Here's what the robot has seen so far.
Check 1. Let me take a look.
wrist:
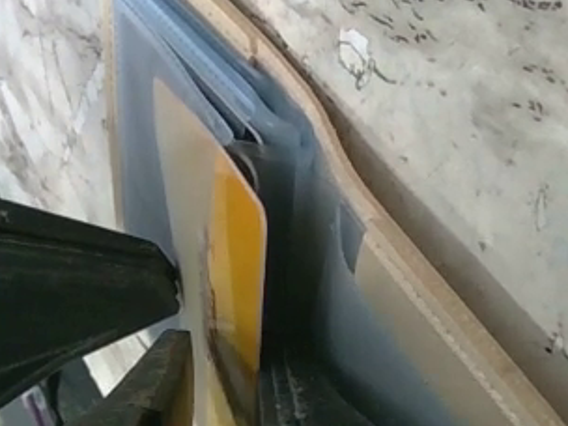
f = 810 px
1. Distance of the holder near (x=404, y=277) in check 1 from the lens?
4.4 in
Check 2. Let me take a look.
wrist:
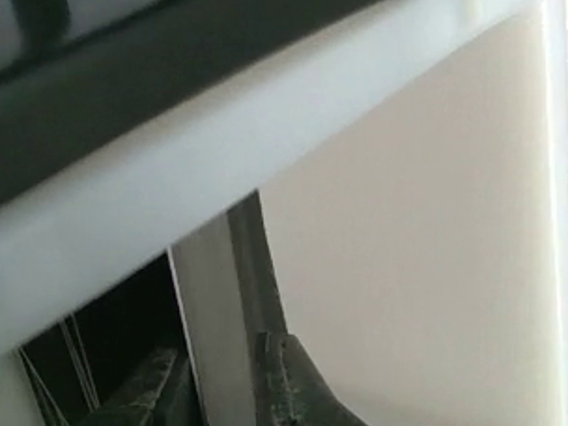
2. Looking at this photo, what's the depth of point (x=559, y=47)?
5.8 in
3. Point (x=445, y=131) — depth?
6.2 in
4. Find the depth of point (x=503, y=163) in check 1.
3.7 in
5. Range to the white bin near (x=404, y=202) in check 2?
6.7 in
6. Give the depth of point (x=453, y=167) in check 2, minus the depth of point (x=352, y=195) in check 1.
1.6 in
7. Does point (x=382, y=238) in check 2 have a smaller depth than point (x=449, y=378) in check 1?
no
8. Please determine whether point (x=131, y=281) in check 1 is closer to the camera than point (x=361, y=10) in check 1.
no
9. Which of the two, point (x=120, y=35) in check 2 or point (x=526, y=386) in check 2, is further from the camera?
point (x=526, y=386) in check 2
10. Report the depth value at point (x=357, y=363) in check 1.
5.0 in
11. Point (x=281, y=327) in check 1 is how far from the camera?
5.7 in
